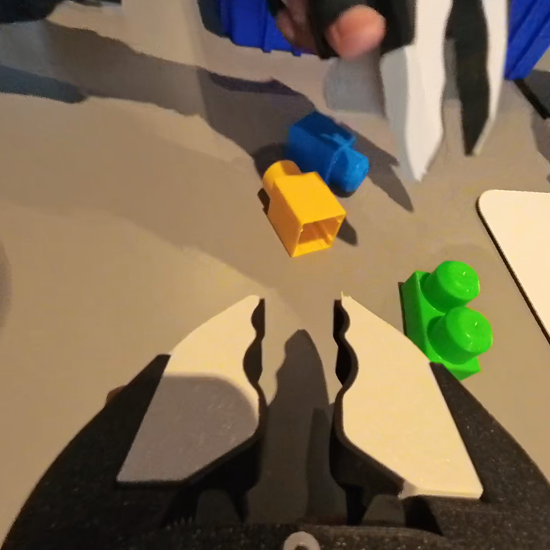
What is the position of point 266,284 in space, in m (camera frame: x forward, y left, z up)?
(0.203, 0.004, -0.008)

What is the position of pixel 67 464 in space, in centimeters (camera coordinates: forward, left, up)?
(6.3, 4.0, -3.8)

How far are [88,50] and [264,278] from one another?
257 mm

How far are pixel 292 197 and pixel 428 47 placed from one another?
0.091 meters

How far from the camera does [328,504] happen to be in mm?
136

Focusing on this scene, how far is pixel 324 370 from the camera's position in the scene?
174mm

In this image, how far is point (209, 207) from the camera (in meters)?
0.232

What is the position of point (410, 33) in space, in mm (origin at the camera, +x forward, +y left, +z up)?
(139, -53, 91)

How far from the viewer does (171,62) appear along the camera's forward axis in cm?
32.7

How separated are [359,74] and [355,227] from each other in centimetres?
9.7

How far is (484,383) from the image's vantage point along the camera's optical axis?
0.183 meters

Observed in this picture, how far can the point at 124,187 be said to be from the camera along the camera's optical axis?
231 millimetres

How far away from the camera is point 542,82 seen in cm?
46.3

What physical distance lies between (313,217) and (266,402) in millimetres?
107

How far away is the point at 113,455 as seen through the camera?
6.5 centimetres

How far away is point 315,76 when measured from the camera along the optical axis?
36.0 cm

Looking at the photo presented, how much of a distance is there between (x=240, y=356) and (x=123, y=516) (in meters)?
0.046

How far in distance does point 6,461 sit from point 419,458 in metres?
0.159
